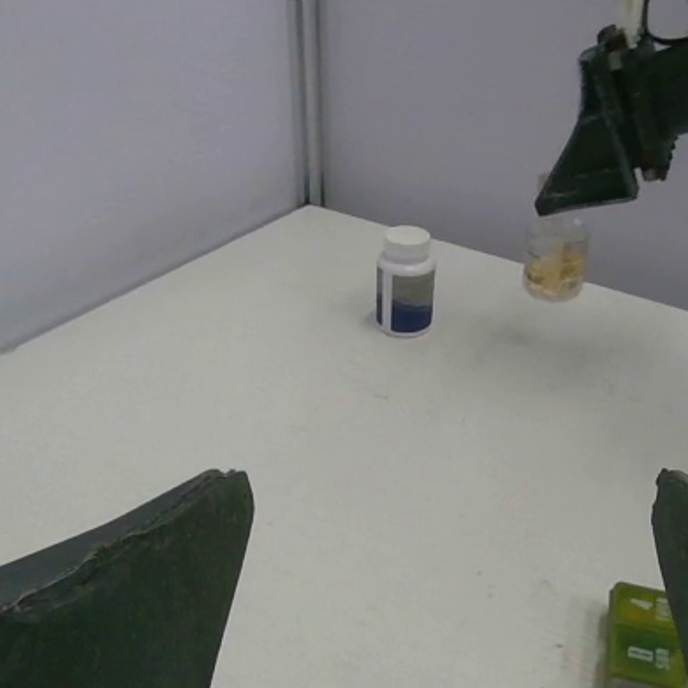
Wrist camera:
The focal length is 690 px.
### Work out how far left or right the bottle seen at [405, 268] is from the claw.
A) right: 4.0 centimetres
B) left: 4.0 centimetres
B) left: 4.0 centimetres

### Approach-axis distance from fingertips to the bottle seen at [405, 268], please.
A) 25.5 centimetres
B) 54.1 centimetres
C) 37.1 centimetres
C) 37.1 centimetres

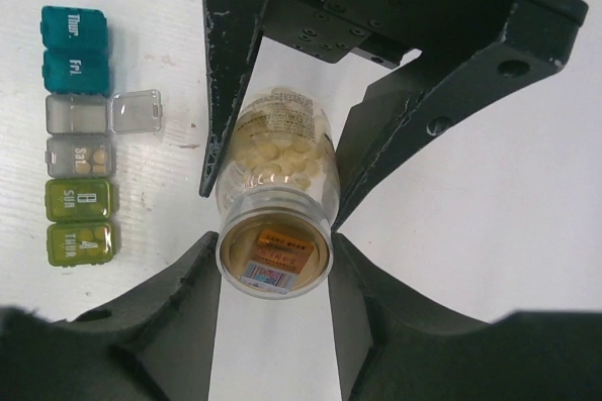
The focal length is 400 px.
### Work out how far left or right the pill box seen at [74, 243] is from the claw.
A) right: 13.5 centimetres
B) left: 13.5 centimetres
B) left: 13.5 centimetres

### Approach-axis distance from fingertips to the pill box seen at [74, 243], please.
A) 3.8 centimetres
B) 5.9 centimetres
B) 5.9 centimetres

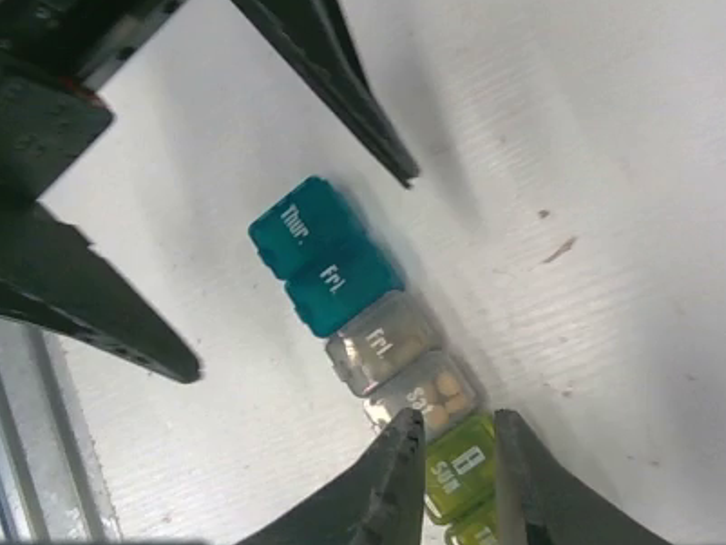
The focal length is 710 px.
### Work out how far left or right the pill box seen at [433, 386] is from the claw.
left: 1.1 centimetres

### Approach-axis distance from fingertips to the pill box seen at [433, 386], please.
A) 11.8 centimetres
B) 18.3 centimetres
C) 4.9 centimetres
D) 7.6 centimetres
D) 7.6 centimetres

